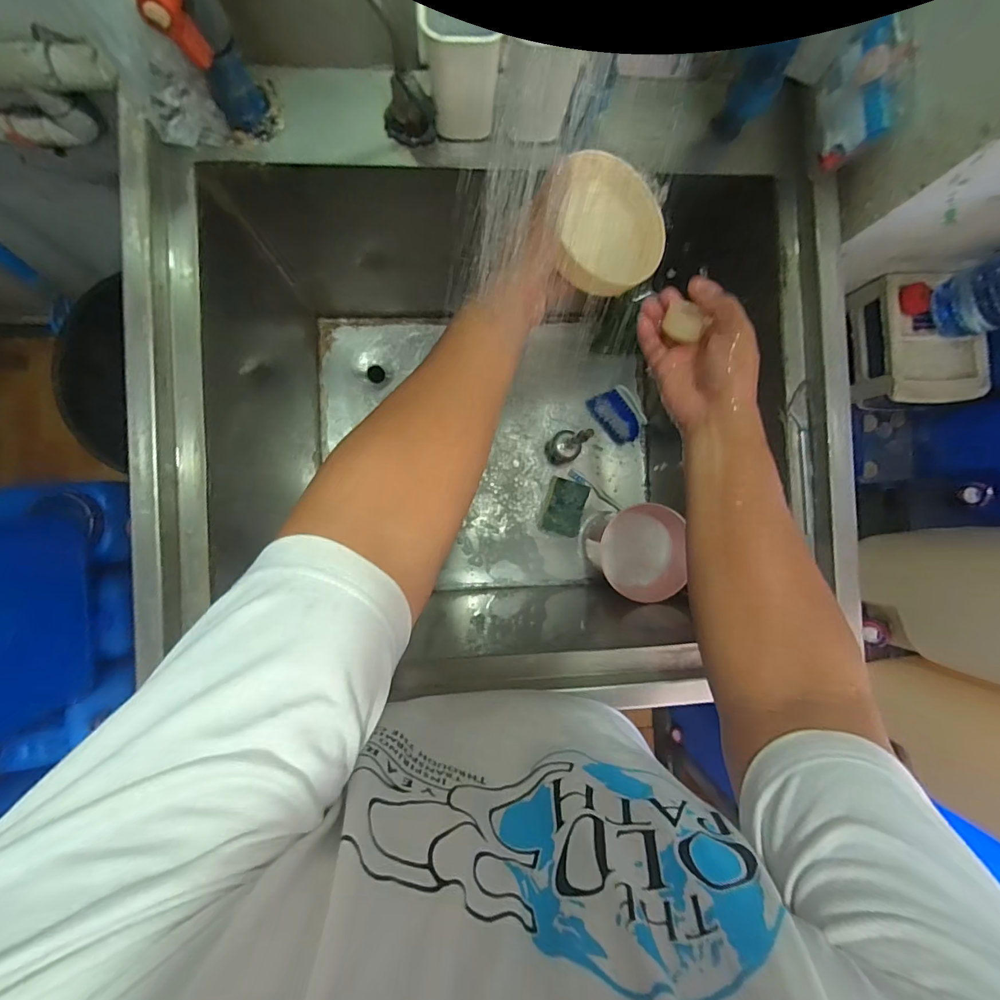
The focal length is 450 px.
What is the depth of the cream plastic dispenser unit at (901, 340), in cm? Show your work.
Edge pixels: (848, 341), (987, 341)
Real span ≈ 18.6 cm
Span in pixels = 987 − 848 = 139 px
Distance from the camera = focal length × real span ÷ span in pixels = 450 × 18.6 ÷ 139 = 60.2 cm
